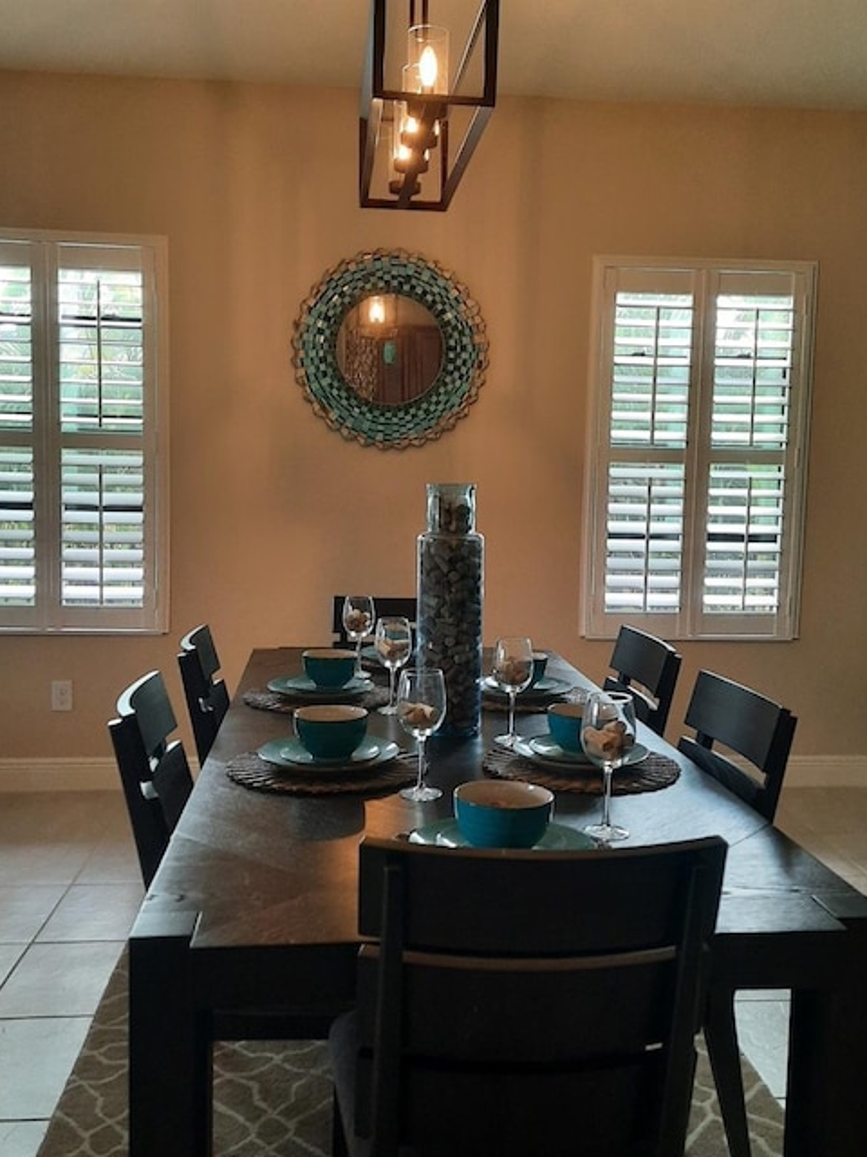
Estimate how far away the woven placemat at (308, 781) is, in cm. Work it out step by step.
Edge pixels: (226, 775), (416, 776)
True size: about 30.5 cm
Size in pixels = sqrt((416 - 226)^2 + (776 - 775)^2) = 190 px
Focal length: about 1020 px
Depth = focal length * true size / size in pixels = 1020 * 30.5 / 190 = 163.7 cm
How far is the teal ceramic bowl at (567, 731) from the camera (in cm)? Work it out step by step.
Edge pixels: (566, 702), (566, 752)
True size: about 8.5 cm
Size in pixels = 752 - 702 = 50 px
Depth = focal length * true size / size in pixels = 1020 * 8.5 / 50 = 173.4 cm
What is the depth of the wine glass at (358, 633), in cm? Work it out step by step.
Edge pixels: (358, 596), (358, 673)
True size: about 18.4 cm
Size in pixels = 673 - 596 = 77 px
Depth = focal length * true size / size in pixels = 1020 * 18.4 / 77 = 243.7 cm
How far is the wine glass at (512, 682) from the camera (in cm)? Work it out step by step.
Edge pixels: (512, 637), (512, 748)
True size: about 20.0 cm
Size in pixels = 748 - 637 = 111 px
Depth = focal length * true size / size in pixels = 1020 * 20.0 / 111 = 183.8 cm
